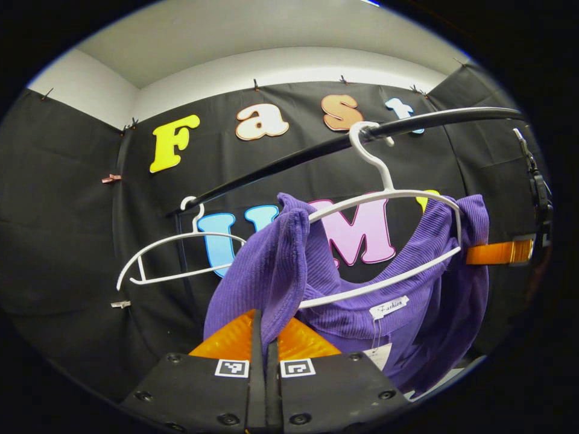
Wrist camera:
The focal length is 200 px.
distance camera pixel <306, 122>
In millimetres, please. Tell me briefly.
I'd say 769 millimeters.

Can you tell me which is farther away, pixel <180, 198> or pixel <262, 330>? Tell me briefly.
Pixel <180, 198>, by depth.

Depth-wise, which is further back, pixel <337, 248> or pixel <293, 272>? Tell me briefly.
Pixel <337, 248> is more distant.

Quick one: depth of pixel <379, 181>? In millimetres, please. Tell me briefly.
Around 731 millimeters.

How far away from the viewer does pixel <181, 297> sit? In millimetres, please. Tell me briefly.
Estimated at 683 millimeters.

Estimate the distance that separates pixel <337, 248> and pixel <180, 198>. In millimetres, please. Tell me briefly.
I'd say 679 millimeters.

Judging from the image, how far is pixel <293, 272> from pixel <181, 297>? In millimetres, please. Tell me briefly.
Looks like 816 millimeters.

